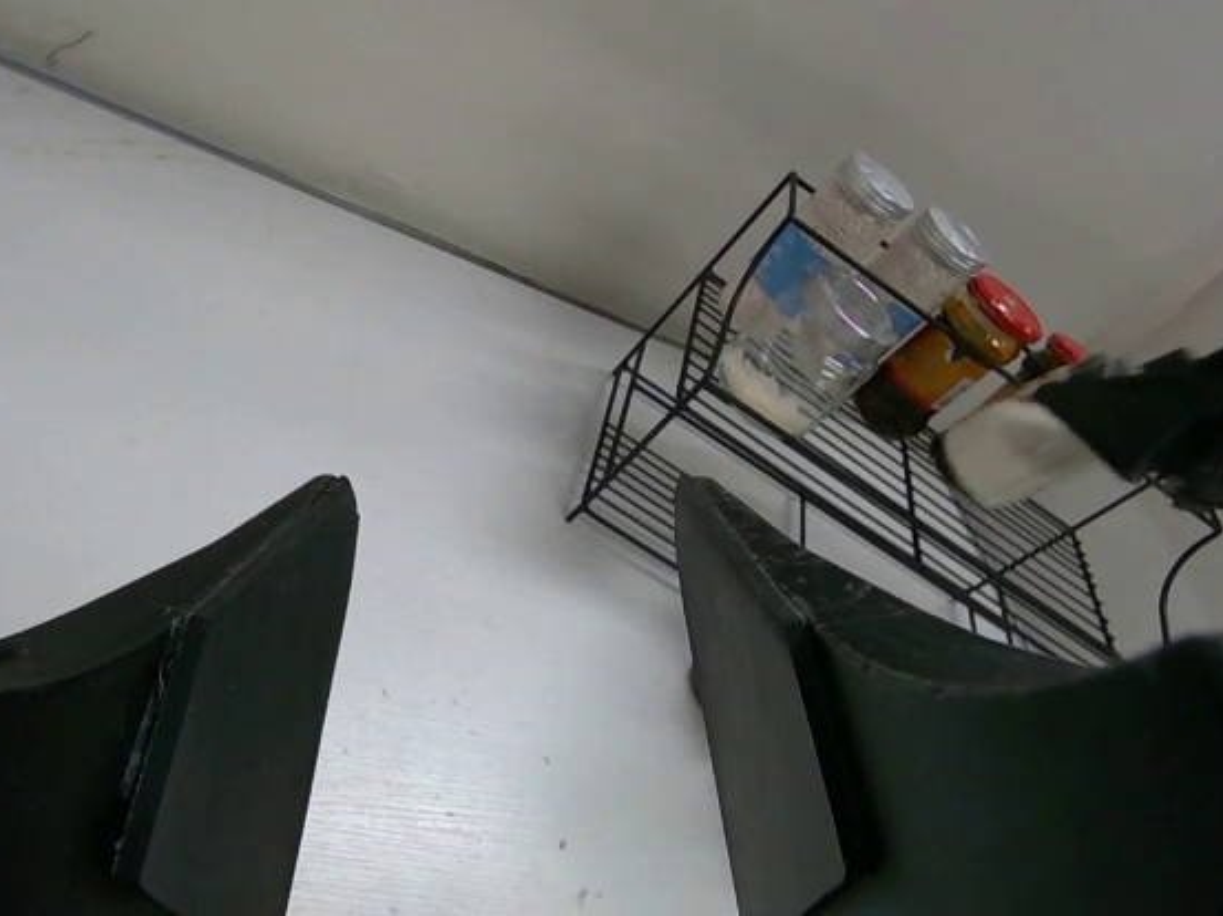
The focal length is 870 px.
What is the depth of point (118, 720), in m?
0.07
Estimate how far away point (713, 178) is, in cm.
78.7
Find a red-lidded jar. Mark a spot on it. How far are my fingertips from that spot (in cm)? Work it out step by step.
Where the fingertips would meet: at (514, 492), depth ≈ 14.9 cm
Red-lidded jar: at (991, 324), depth ≈ 61.4 cm
Ahead = object depth - fingertip depth = 61.4 - 14.9 = 46.5 cm
Right of the fingertips ≈ 32.2 cm
Down from the fingertips ≈ -6.9 cm
Straight-line distance = sqrt(ahead^2 + right^2 + down^2) = sqrt(46.5^2 + 32.2^2 + (-6.9)^2) = 57.0 cm
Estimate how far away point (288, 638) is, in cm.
11.0
